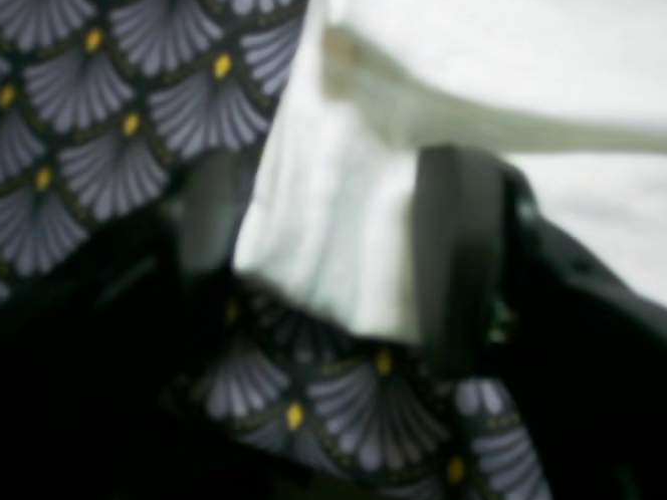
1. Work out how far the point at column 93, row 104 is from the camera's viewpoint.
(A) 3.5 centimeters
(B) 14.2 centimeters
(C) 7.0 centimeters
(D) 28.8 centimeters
(B) 14.2 centimeters
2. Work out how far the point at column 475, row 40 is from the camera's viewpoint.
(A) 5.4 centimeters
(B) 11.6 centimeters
(B) 11.6 centimeters
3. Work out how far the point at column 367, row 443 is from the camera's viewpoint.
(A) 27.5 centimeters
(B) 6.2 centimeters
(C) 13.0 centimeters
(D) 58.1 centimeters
(C) 13.0 centimeters
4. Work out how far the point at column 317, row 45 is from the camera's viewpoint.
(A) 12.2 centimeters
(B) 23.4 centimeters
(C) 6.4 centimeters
(A) 12.2 centimeters
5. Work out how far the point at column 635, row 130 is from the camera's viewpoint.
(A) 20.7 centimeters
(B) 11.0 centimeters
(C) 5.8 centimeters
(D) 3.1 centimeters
(B) 11.0 centimeters
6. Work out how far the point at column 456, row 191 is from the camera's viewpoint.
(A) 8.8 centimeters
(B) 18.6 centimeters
(A) 8.8 centimeters
